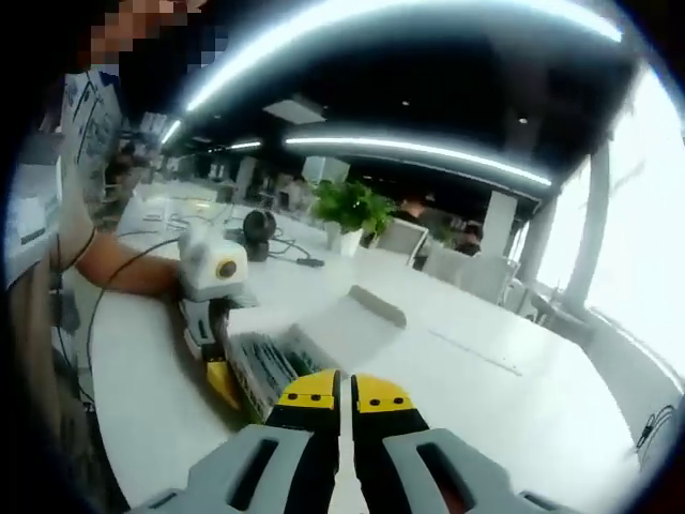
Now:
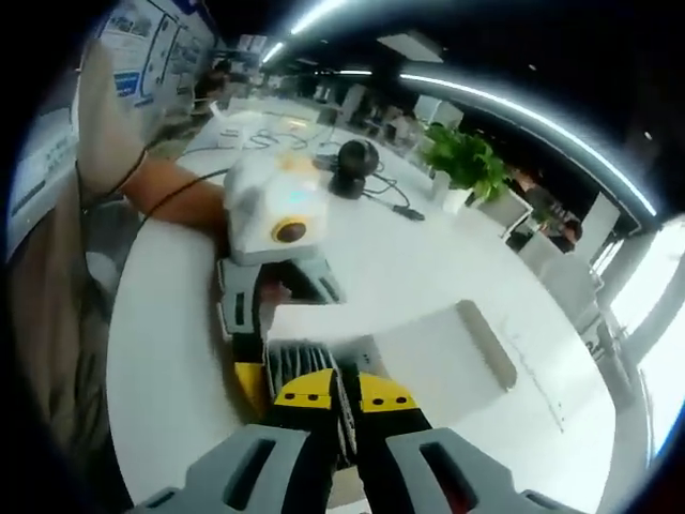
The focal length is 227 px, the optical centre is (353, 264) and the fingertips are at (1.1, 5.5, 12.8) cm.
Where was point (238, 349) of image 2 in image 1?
[206, 355]
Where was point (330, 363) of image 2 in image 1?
[275, 348]
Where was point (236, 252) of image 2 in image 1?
[191, 291]
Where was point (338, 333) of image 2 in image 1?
[275, 326]
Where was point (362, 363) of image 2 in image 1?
[294, 344]
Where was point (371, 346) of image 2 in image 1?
[299, 330]
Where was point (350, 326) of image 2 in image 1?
[283, 321]
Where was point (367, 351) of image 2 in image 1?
[297, 335]
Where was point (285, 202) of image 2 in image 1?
[222, 246]
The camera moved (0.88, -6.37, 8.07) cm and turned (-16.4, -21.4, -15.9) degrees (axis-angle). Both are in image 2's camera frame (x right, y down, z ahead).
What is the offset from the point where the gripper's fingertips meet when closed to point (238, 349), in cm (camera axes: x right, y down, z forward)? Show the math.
Match in image 1: (206, 355)
Lens distortion: significant, but it mostly cancels in the depth
Without the rotation = (206, 355) rotated by (16.4, 21.4, 15.9) degrees = (303, 254)
Disparity in y = 254 − 349 = -95 px
Pixels from centre = 254 − 264 = -10 px
Depth = (focal length × move down − pixels from centre × move ahead) ÷ disparity = (227 × (-6.37) − (-10) × 8.07) ÷ (-95) = (-1445.99 − (-80.7)) ÷ (-95) = -1365.29 ÷ (-95) = 14.4 cm
Right of the camera ≈ -8.6 cm
Down from the camera ≈ 6.3 cm
From the fingertips = (right, down, depth) − fingertips = (-8.6, 6.3, 14.4) − (1.1, 5.5, 12.8) = (-9.7, 0.8, 1.6) cm
Between the fingers? no
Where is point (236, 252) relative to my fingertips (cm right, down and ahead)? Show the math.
Match in image 1: (191, 291)
Lens distortion: too large to triangulate
Estimated depth ≈ 16.1 cm
Right of the camera ≈ -9.3 cm
Down from the camera ≈ -1.0 cm
From the fingertips = (right, down, depth) − fingertips = (-9.3, -1.0, 16.1) − (1.1, 5.5, 12.8) = (-10.4, -6.5, 3.3) cm
Between the fingers? no
